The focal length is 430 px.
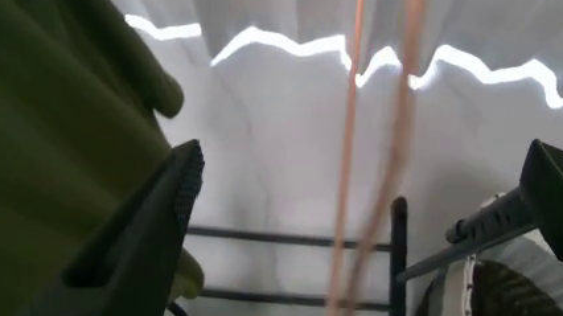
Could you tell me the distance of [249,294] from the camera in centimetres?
103.6

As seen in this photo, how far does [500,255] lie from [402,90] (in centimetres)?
54.3

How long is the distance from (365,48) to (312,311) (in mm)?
699

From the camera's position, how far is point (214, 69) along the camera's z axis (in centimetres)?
125.1

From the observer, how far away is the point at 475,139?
1.142m

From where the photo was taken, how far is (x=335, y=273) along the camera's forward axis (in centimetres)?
104.3

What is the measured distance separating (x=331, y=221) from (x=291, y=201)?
115 millimetres

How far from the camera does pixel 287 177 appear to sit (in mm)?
1137

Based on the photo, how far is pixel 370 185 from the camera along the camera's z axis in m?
1.118

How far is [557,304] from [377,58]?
76.8 centimetres

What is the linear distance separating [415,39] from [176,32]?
68.2cm

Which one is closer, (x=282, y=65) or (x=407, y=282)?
(x=407, y=282)

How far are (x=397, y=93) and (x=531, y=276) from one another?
23.57 inches

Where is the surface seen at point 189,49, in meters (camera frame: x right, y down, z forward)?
(-0.260, -0.314, 1.273)

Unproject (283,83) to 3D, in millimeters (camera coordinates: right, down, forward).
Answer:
(10, -211, 1224)

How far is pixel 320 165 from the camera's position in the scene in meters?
1.144

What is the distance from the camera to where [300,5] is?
3.571ft

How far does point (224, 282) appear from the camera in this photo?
1.053 metres

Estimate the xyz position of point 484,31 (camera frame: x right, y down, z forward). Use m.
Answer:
(0.529, -0.332, 1.057)
